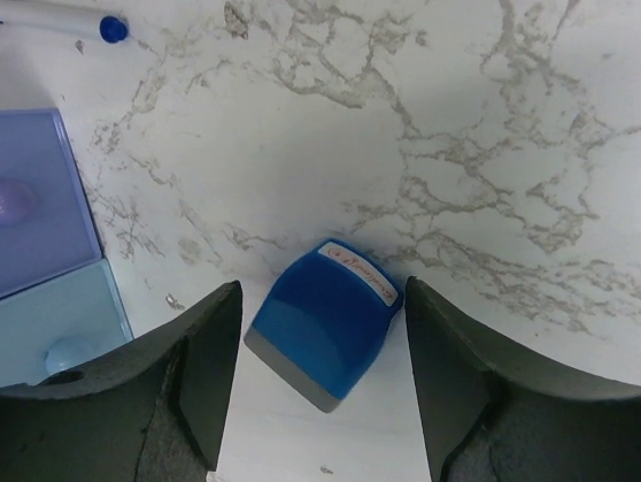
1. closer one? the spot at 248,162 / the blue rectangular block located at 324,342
the blue rectangular block located at 324,342
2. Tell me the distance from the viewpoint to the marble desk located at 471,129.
126 mm
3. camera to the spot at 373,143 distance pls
141 mm
